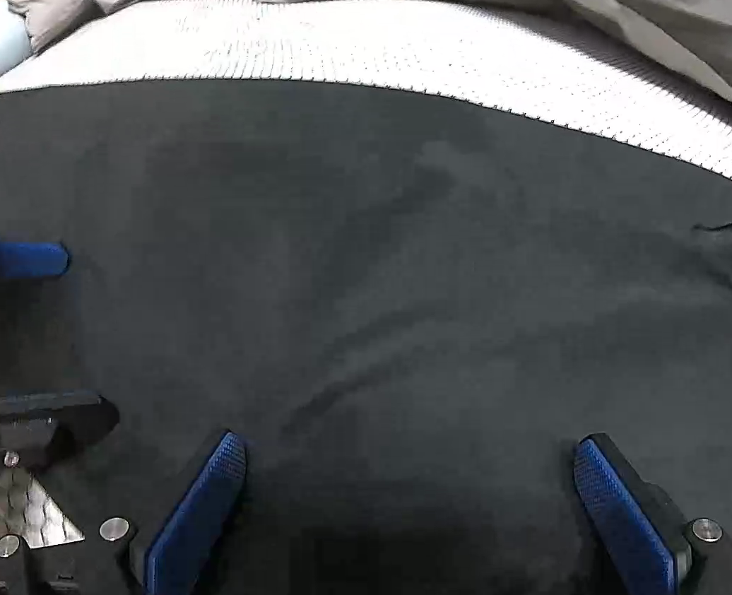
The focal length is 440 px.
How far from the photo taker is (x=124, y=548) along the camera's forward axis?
0.063 metres

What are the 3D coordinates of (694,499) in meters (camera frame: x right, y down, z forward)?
(0.106, 0.066, 0.100)

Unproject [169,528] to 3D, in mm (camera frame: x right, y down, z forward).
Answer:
(-40, 44, 70)

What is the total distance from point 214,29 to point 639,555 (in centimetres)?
55.5

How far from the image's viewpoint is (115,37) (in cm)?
44.9

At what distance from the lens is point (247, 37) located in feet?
1.258

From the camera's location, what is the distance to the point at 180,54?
1.179 feet

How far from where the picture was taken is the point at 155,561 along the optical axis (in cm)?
6.1

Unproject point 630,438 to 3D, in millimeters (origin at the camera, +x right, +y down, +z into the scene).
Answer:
(85, 45, 116)

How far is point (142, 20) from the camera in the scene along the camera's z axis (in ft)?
1.618

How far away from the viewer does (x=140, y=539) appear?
65 mm

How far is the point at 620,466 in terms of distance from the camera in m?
0.087

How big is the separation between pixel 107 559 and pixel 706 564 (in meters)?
0.109

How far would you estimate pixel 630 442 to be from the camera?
0.378ft
